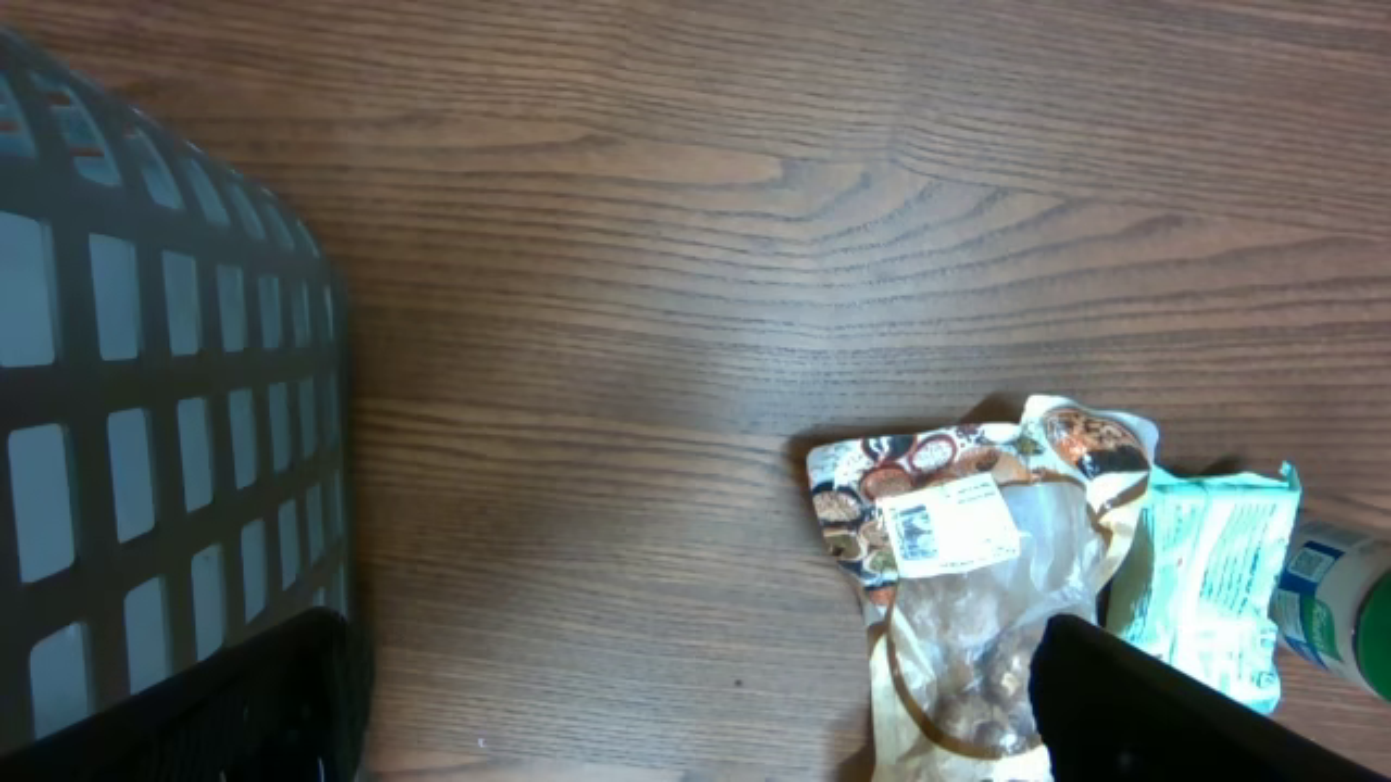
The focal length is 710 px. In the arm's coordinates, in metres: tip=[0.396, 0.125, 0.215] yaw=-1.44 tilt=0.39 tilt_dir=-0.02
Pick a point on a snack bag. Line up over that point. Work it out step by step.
Snack bag: pixel (979, 513)
Going straight down, the gripper lands at: (665, 435)
Gap right in the image ≈ 0.126 m
Gap up in the image ≈ -0.028 m
Image right, in the arm's axes = (cos(yaw), sin(yaw)) = (cos(-1.44), sin(-1.44)) = (0.130, -0.991)
Image up, in the arm's axes = (-sin(yaw), cos(yaw)) = (0.991, 0.130)
Move = gap right × image right + gap up × image up = 0.126 × (0.130, -0.991) + (-0.028) × (0.991, 0.130) = (-0.011, -0.129) m
New position = tip + move = (0.396, 0.125) + (-0.011, -0.129) = (0.385, -0.004) m
Length of the move = √((-0.011)² + (-0.129)²) = 0.129 m
Lined up before the move (within 0.02 m)? 0.129 ≥ 0.02, so no
